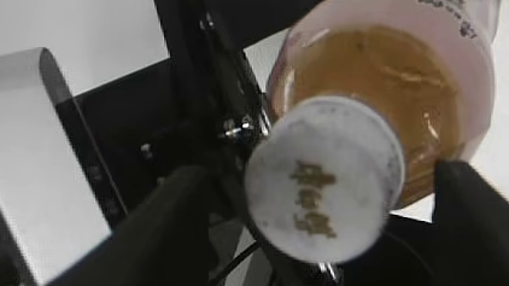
Tell which is farther away: the bottle or the white cap.
The bottle

How much is the width of the white cap?
About 26 mm

Estimate the distance that separates the white cap located at [326, 177] and the bottle located at [381, 80].
About 36 mm

